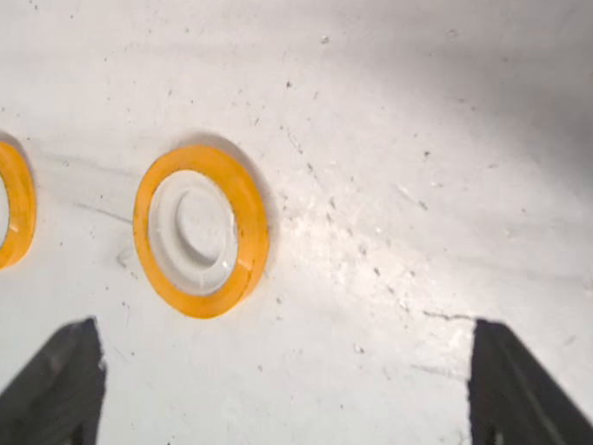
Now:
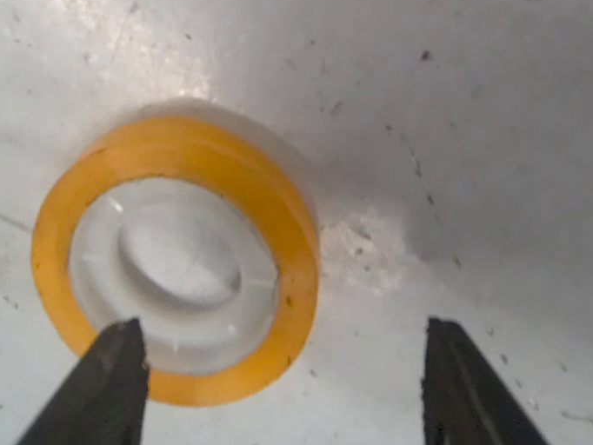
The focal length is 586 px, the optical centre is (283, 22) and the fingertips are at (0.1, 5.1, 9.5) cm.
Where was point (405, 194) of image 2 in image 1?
[297, 166]
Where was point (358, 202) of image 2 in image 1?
[277, 176]
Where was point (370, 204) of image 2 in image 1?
[283, 176]
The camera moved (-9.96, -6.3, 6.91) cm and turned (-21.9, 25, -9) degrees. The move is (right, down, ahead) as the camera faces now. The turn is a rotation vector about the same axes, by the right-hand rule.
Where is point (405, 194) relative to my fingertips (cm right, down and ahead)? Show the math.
Same point in image 1: (297, 166)
Lens distortion: small
Corrected for the turn = (297, 166) rotated by (21.9, -25, 9) degrees = (20, -83)
Shift in x = 20 - 405 = -385 px
Pixels from centre = 20 - 283 = -263 px
Depth = (focal length × move right - pixels from centre × move ahead) / shift = (586 × (-9.96) - (-263) × 6.91) / (-385) = (-5836.56 - (-1817.33)) / (-385) = -4019.23 / (-385) = 10.4 cm
Right of the camera ≈ 2.2 cm
Down from the camera ≈ 2.8 cm
From the fingertips = (right, down, depth) - fingertips = (2.2, 2.8, 10.4) - (0.1, 5.1, 9.5) = (2.1, -2.3, 0.9) cm
Would closing now pinch that exact spot? no
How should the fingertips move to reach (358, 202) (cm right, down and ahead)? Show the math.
Same point in image 1: (277, 176)
Lens distortion: small
Corrected for the turn = (277, 176) rotated by (21.9, -25, 9) degrees = (-5, -75)
Shift in x = -5 - 358 = -363 px
Pixels from centre = -5 - 283 = -288 px
Depth = (focal length × move right - pixels from centre × move ahead) / shift = (586 × (-9.96) - (-288) × 6.91) / (-363) = (-5836.56 - (-1990.08)) / (-363) = -3846.48 / (-363) = 10.6 cm
Right of the camera ≈ 1.4 cm
Down from the camera ≈ 3.0 cm
From the fingertips = (right, down, depth) - fingertips = (1.4, 3.0, 10.6) - (0.1, 5.1, 9.5) = (1.3, -2.1, 1.1) cm
Would closing now pinch that exact spot? no
